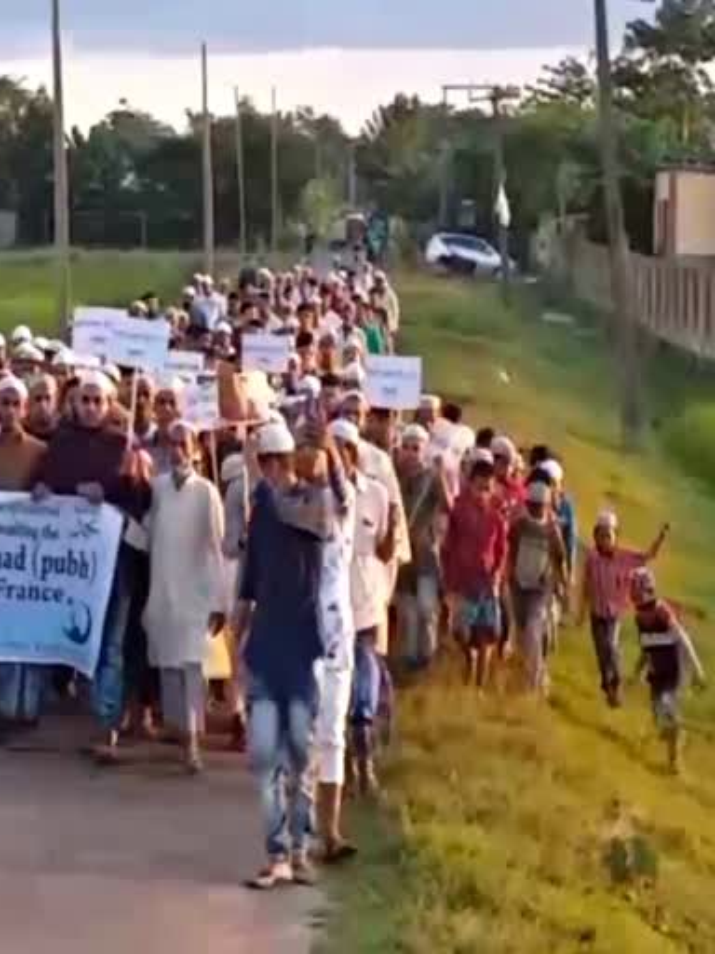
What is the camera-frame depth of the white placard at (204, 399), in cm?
1684.4
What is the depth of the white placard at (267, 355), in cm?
2150.0
